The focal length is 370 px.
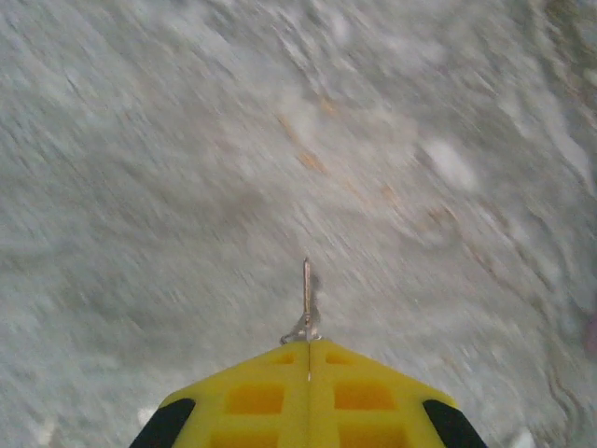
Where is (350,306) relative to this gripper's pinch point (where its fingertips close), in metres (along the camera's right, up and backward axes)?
(0.018, 0.002, -0.053)

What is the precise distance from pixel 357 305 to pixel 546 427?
171 mm

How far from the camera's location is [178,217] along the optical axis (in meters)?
0.115

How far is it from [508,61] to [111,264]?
6.75 inches

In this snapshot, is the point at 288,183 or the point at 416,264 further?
the point at 416,264

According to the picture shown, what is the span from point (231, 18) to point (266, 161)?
0.144ft

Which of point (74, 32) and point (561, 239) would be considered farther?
point (561, 239)

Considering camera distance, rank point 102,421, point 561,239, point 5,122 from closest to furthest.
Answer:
point 5,122 < point 102,421 < point 561,239

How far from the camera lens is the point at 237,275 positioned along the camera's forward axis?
126 mm

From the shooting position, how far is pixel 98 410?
0.382 ft

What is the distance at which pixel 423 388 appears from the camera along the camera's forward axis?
6.7 centimetres

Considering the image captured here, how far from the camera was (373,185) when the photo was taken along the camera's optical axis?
0.458ft

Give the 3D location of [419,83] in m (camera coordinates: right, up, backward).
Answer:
(0.044, 0.054, -0.138)

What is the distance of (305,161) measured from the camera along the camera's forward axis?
5.00 inches

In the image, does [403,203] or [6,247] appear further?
[403,203]

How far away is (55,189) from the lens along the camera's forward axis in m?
0.100

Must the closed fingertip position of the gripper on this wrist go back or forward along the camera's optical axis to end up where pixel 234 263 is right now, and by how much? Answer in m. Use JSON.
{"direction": "forward", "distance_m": 0.032}

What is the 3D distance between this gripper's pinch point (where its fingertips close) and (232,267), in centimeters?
4.5

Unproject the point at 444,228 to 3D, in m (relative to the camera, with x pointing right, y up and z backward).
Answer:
(0.061, -0.002, -0.157)

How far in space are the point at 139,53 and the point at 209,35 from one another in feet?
0.068

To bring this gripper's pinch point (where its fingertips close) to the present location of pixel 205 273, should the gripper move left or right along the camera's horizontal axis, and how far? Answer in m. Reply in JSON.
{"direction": "left", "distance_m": 0.034}

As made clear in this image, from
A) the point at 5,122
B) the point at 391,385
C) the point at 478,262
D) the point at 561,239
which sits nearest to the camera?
the point at 391,385

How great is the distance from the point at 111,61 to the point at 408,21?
100 mm

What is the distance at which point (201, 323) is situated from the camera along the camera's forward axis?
0.407 feet

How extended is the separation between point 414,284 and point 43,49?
149 millimetres

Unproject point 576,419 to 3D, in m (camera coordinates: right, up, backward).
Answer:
(0.175, -0.124, -0.232)

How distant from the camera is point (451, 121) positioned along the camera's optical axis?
0.484 ft
